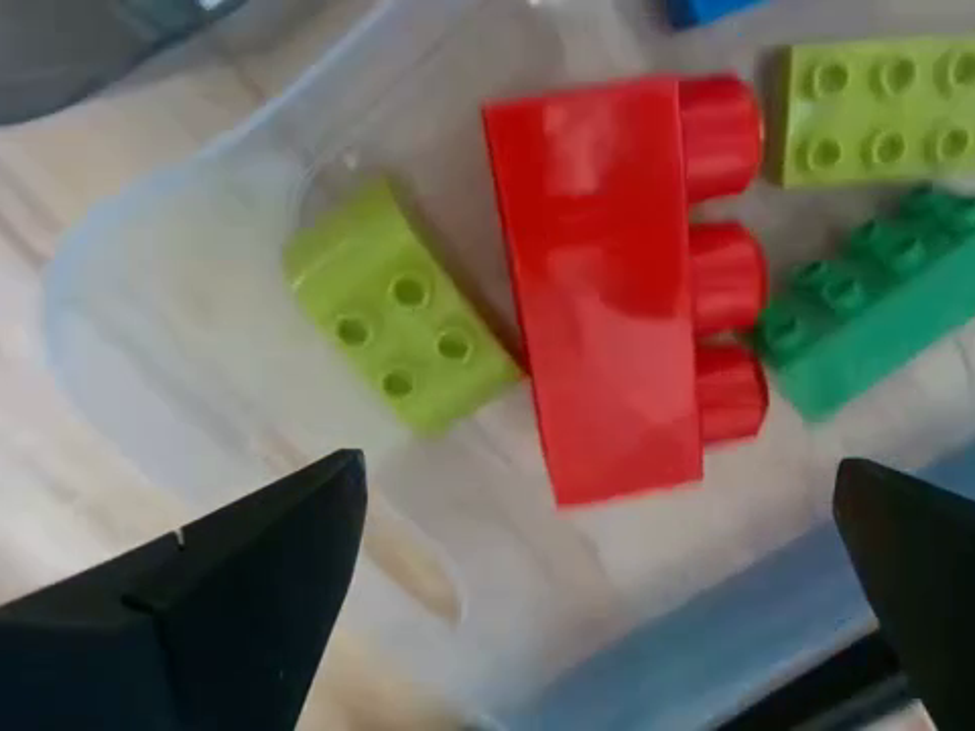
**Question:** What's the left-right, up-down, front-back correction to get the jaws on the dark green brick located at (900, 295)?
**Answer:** Right 2.8 in, then up 0.7 in, then forward 2.1 in.

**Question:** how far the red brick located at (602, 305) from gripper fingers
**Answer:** Approximately 1.8 in.

